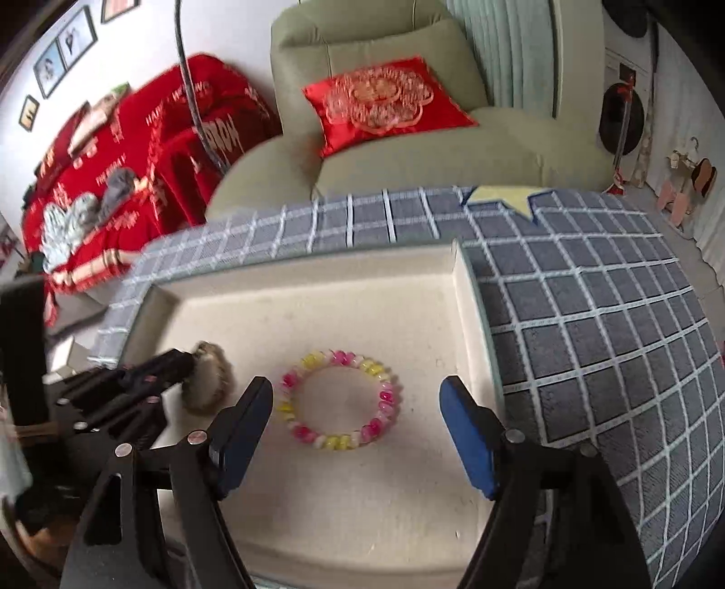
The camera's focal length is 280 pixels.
Between the surface at (563, 181) and the surface at (204, 461), the object deeper in the scene is the surface at (563, 181).
From the lens, the surface at (235, 385) is about seven inches away.
Of the surface at (463, 347) and the surface at (377, 259), the camera is closer to the surface at (463, 347).
Measured from the camera, the farther of the surface at (469, 104) and the surface at (331, 309) is the surface at (469, 104).
The distance separating the surface at (331, 309) and the surface at (377, 259) is roughly two inches.
